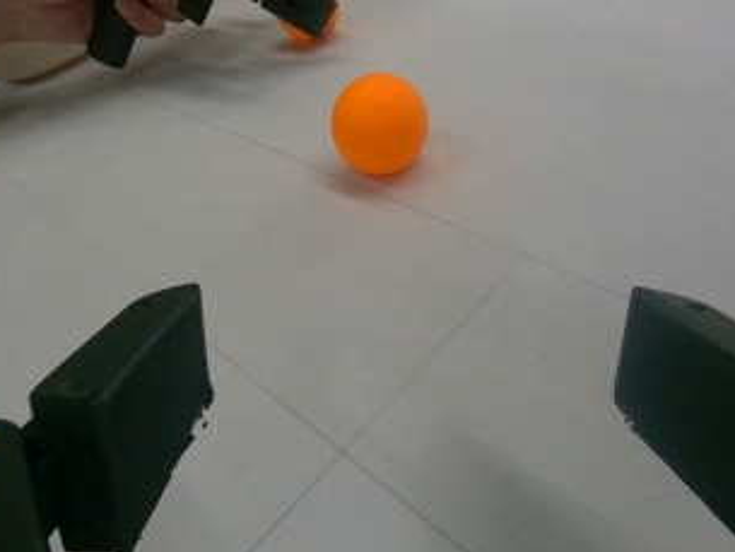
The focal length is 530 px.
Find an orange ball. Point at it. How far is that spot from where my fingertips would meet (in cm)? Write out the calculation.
Where the fingertips would meet: at (404, 319), depth ≈ 11.2 cm
Orange ball: at (379, 114), depth ≈ 20.0 cm
Forward = object depth - fingertip depth = 20.0 - 11.2 = 8.8 cm
Right of the fingertips ≈ -0.3 cm
Down from the fingertips ≈ -7.3 cm
Total distance = √(forward² + right² + down²) = √(8.8² + (-0.3)² + (-7.3)²) = 11.4 cm
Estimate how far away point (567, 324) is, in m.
0.16
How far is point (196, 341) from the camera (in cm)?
9.3
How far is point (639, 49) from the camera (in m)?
0.27
